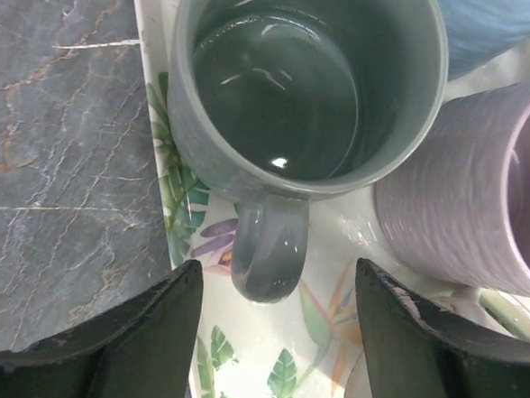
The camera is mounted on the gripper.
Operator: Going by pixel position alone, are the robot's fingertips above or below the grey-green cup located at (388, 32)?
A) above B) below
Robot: B
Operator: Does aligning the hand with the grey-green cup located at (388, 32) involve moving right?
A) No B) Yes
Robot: B
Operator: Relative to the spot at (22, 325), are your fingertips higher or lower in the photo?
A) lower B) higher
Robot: B
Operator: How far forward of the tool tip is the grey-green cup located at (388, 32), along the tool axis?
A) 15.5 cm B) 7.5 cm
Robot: B
